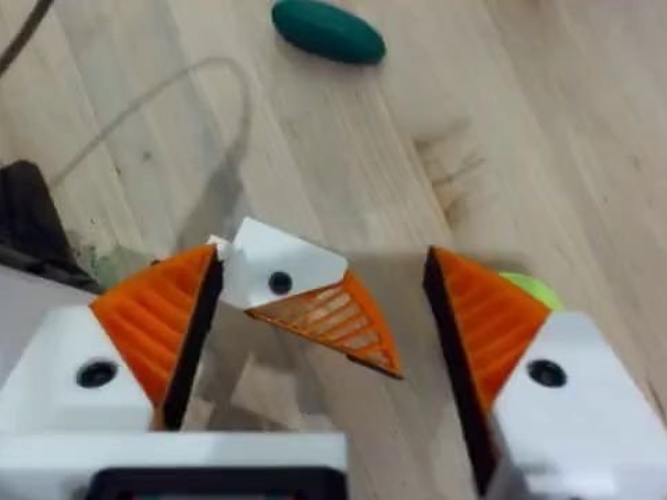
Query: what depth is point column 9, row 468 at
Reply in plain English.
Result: The range from the camera to point column 9, row 468 is 9.2 centimeters.
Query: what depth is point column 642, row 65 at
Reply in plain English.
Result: The range from the camera to point column 642, row 65 is 38.7 centimeters.
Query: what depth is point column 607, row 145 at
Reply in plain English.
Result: The range from the camera to point column 607, row 145 is 38.7 centimeters.
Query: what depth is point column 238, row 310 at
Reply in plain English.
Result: The range from the camera to point column 238, row 310 is 39.6 centimeters.
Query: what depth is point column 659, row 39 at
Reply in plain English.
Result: The range from the camera to point column 659, row 39 is 38.7 centimeters.
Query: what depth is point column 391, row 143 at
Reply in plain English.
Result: The range from the camera to point column 391, row 143 is 39.5 centimeters.
